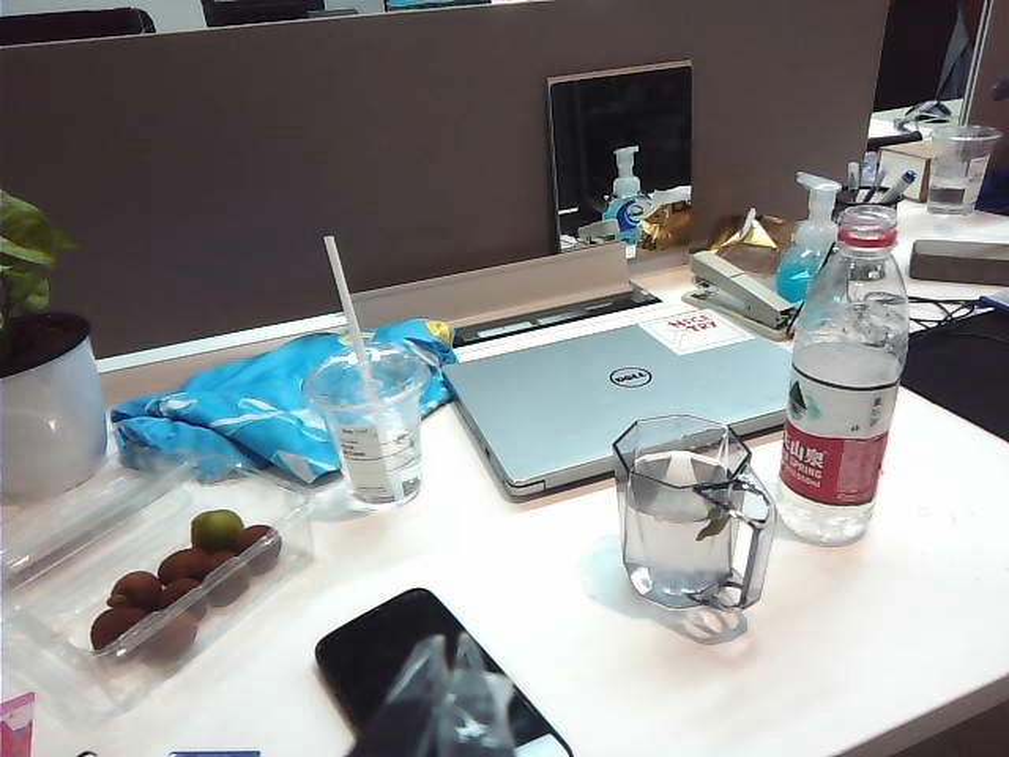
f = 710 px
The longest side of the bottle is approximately 22.5 centimeters.
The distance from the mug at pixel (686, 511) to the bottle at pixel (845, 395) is 12.8 centimeters.
